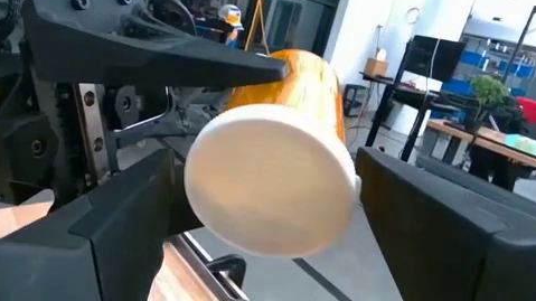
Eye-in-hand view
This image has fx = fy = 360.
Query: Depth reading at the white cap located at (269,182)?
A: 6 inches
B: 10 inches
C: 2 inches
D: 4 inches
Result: D
